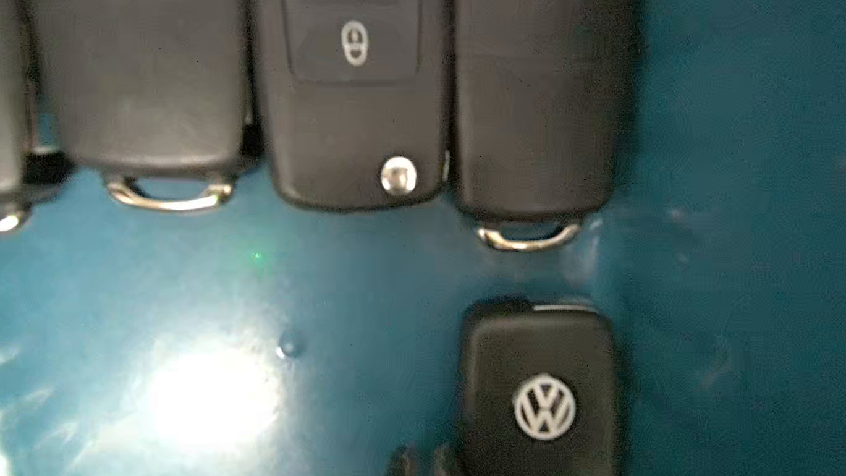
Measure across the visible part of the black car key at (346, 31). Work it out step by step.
Actual size ≈ 2.7 cm
Opposite edges: (258, 35), (448, 27)
Apparent size = √((448 - 258)² + (35 - 27)²) = 190 px
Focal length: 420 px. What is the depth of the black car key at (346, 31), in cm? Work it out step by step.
Depth = focal length · actual size / apparent size = 420 · 2.7 / 190 = 6.0 cm
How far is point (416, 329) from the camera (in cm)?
8.5
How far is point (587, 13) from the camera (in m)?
0.063
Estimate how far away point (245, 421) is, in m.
0.088
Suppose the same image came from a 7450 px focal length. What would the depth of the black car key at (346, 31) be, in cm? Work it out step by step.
Depth = focal length · actual size / apparent size = 7450 · 2.7 / 190 = 105.9 cm
